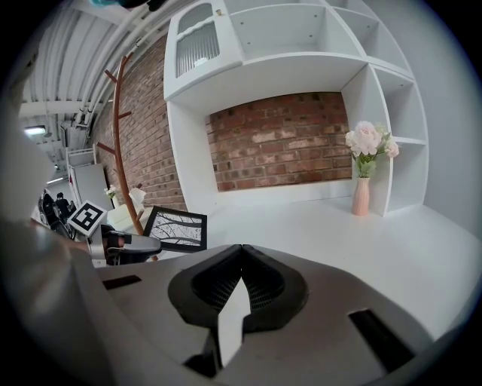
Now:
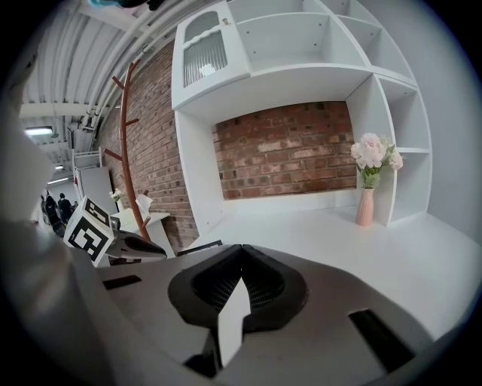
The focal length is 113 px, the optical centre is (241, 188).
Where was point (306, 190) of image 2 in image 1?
[301, 181]
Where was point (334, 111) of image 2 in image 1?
[329, 103]
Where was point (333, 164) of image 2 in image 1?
[328, 155]
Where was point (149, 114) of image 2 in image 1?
[142, 108]
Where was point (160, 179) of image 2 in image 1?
[154, 173]
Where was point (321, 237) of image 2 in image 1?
[316, 227]
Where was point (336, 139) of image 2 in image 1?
[331, 130]
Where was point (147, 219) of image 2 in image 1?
[140, 211]
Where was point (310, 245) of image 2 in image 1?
[305, 234]
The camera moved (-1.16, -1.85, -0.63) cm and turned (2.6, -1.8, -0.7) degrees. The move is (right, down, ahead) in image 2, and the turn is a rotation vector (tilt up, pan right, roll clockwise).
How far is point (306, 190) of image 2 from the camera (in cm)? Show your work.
In image 1: (301, 181)
Lens distortion: too large to triangulate
Estimated depth ≈ 55.7 cm
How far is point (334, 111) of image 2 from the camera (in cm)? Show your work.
In image 1: (329, 103)
Lens distortion: too large to triangulate
Estimated depth ≈ 42.5 cm
